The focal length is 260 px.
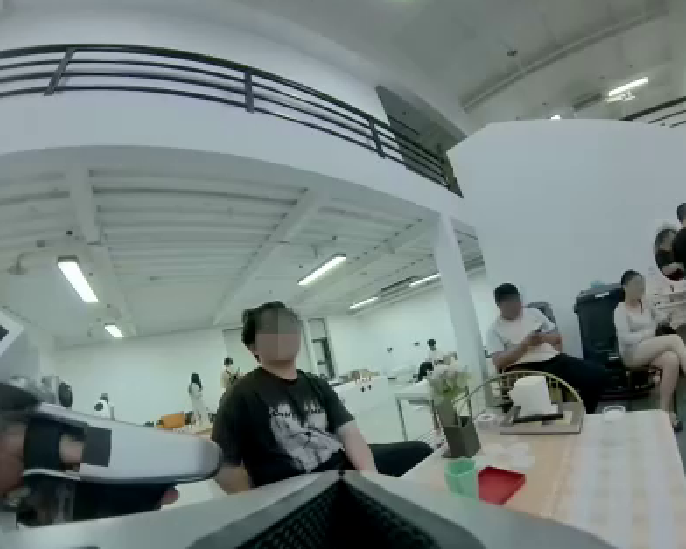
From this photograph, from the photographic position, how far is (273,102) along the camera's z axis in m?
2.146

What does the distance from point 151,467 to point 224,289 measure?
436.6 centimetres

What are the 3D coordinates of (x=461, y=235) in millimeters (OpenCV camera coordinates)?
(1757, -637, 3834)

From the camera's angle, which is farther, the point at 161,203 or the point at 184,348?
the point at 184,348

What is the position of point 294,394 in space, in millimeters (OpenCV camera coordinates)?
(-171, 411, 840)

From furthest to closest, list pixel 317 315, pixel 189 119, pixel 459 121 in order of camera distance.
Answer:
1. pixel 317 315
2. pixel 459 121
3. pixel 189 119

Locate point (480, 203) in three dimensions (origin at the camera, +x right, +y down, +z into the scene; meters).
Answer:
(1.823, -1.012, 3.373)

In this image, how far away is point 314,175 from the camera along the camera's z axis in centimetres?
202.7

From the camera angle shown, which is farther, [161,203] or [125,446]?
[161,203]

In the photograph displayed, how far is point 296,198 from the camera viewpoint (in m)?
2.533

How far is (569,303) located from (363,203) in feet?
8.025

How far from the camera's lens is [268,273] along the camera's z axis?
3.931m

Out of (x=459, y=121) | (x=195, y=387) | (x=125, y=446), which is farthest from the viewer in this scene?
(x=459, y=121)

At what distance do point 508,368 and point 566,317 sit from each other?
4.475 ft

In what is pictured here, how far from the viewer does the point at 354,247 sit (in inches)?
156.47

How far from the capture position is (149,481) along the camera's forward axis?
0.085 m

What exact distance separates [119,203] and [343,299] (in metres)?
4.662

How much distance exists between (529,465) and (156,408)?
5753 millimetres

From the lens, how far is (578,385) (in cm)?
125.3

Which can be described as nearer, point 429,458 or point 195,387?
point 429,458

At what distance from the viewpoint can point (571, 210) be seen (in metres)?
2.448

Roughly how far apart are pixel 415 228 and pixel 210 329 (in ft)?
14.824

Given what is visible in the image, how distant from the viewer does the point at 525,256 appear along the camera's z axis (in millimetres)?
2826
